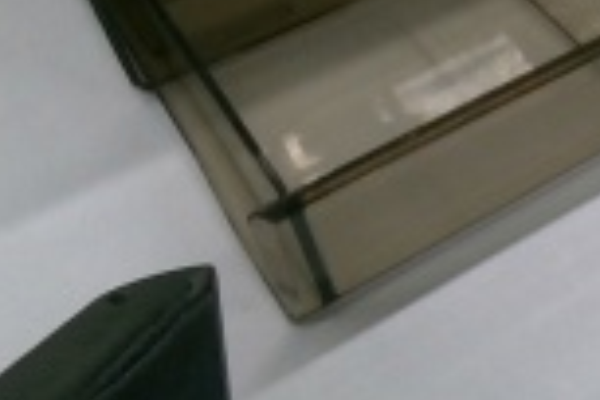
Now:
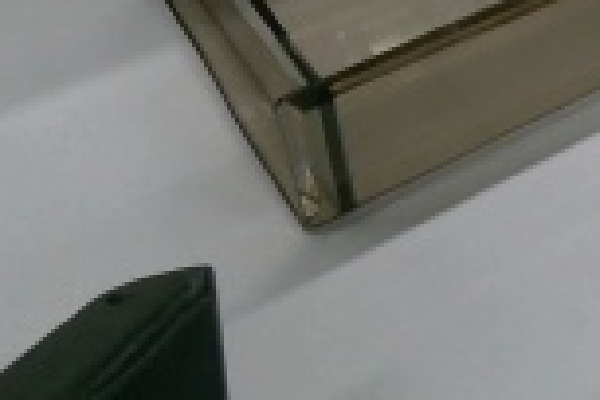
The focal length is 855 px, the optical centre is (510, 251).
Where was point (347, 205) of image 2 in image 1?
[329, 297]
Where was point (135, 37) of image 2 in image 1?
[138, 142]
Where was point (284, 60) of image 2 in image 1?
[259, 175]
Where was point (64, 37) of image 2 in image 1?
[75, 146]
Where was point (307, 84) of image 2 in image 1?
[278, 197]
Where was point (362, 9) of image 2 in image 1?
[347, 105]
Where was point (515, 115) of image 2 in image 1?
[487, 202]
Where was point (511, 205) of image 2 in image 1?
[485, 289]
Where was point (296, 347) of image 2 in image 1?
out of view
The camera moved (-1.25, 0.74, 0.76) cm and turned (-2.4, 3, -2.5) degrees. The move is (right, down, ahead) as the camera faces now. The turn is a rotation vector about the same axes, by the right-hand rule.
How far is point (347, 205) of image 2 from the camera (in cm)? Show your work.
Same point in image 1: (329, 297)
Lens distortion: small
Without the rotation = (329, 297) rotated by (2.4, -3, 2.5) degrees = (281, 252)
Parallax in x = 281 - 347 = -66 px
Pixels from centre = 281 - 510 = -229 px
Depth = (focal length × move right - pixels from centre × move ahead) / parallax = (855 × (-1.25) - (-229) × 0.76) / (-66) = (-1068.75 - (-174.04)) / (-66) = -894.71 / (-66) = 13.6 cm
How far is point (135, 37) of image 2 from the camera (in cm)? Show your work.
Same point in image 1: (138, 142)
Lens distortion: small
Without the rotation = (138, 142) rotated by (2.4, -3, 2.5) degrees = (87, 85)
Parallax in x = 87 - 135 = -48 px
Pixels from centre = 87 - 510 = -423 px
Depth = (focal length × move right - pixels from centre × move ahead) / parallax = (855 × (-1.25) - (-423) × 0.76) / (-48) = (-1068.75 - (-321.48)) / (-48) = -747.27 / (-48) = 15.6 cm
